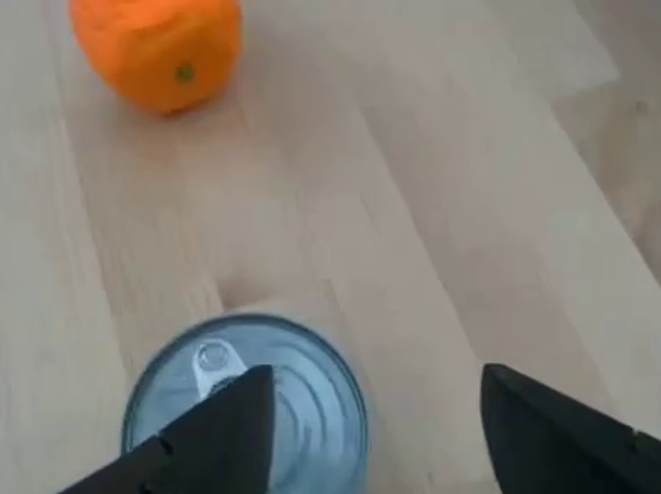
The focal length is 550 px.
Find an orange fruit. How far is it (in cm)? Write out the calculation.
Position in the image: (160, 39)
Opposite edges: (86, 54), (239, 54)
Span in pixels = 239 - 86 = 153 px
Actual span ≈ 6.6 cm
Depth = focal length * actual span / span in pixels = 550 * 6.6 / 153 = 23.7 cm
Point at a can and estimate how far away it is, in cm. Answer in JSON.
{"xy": [236, 341], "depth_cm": 19.7}
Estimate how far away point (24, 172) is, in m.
0.262
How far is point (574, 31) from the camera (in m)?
0.301
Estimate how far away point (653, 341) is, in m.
0.239
